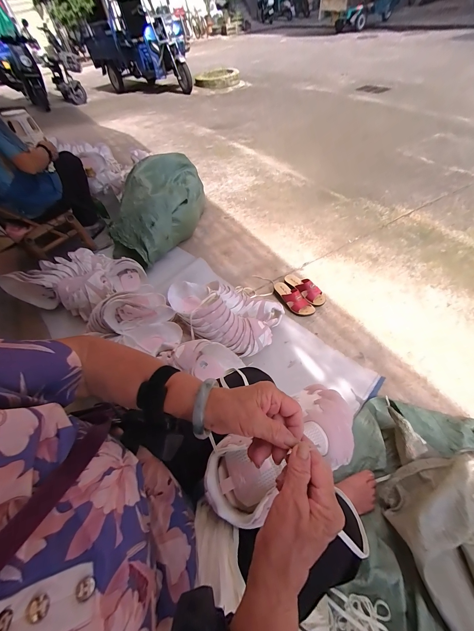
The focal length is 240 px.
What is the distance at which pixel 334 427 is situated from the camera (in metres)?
0.376

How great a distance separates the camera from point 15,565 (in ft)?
0.503

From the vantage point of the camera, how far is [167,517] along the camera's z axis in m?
0.310

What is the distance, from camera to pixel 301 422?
10.31 inches

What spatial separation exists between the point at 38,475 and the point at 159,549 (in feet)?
0.602

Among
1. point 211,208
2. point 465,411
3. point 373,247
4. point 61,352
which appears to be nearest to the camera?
point 61,352

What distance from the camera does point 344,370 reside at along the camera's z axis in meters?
0.912

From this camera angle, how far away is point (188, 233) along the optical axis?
1.387 metres

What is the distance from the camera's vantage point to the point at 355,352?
0.962 metres

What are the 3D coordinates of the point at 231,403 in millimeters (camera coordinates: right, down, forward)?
(-6, 93, 249)

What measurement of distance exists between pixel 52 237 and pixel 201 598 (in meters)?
1.556

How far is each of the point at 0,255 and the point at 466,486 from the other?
7.218ft

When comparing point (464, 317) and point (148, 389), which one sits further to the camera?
point (464, 317)

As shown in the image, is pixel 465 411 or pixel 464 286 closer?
pixel 465 411

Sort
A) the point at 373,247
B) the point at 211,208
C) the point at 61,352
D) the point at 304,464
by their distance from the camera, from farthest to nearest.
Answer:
the point at 211,208 > the point at 373,247 > the point at 61,352 > the point at 304,464

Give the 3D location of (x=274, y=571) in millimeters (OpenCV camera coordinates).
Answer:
(31, 207, 192)

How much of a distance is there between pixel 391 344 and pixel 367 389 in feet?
0.801

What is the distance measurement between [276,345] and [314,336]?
0.172m

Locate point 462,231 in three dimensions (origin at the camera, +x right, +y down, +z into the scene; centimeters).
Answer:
(135.6, -50.8, 142.6)

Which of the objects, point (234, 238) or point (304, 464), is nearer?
point (304, 464)

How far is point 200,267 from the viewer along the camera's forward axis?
1234 mm

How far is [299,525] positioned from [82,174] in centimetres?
170.2

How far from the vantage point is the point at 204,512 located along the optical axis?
1.246ft
